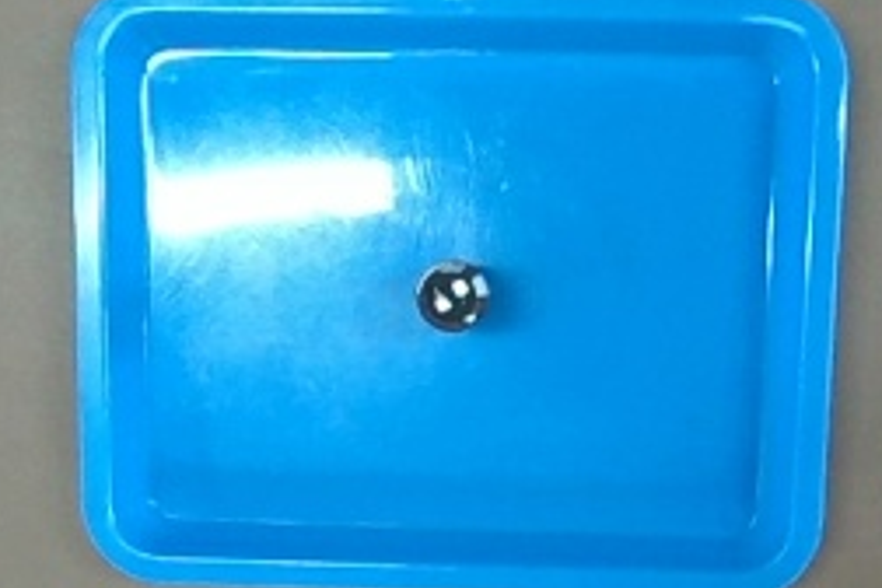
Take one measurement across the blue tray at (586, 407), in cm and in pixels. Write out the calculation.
Actual span ≈ 33.4 cm
Edge pixels: (79, 285), (835, 294)
Span in the image = √((835 - 79)² + (294 - 285)²) = 756 px
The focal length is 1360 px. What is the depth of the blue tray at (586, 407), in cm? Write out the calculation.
Distance from the camera = focal length × actual span / span in the image = 1360 × 33.4 / 756 = 60.1 cm
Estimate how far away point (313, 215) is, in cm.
61.9
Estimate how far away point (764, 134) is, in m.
0.607
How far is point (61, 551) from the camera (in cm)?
64.8
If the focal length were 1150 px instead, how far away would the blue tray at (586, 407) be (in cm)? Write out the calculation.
Distance from the camera = focal length × actual span / span in the image = 1150 × 33.4 / 756 = 50.8 cm
